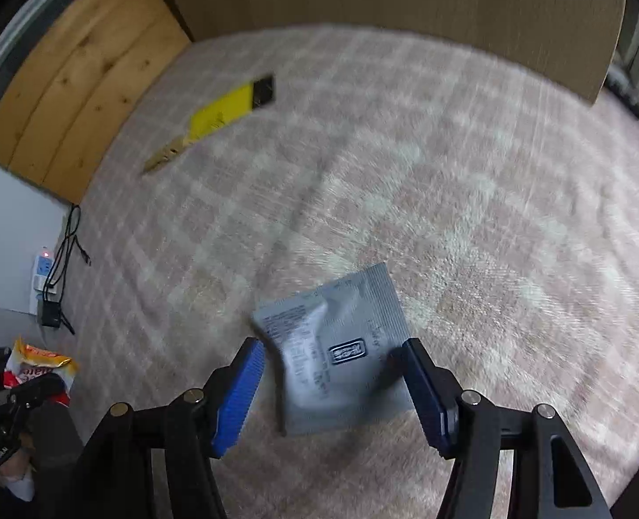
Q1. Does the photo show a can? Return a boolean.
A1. False

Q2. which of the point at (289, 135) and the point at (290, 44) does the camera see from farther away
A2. point at (290, 44)

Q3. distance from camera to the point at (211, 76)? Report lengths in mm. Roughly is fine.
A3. 259

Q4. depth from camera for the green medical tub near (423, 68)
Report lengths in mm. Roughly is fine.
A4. Can't see any green medical tub

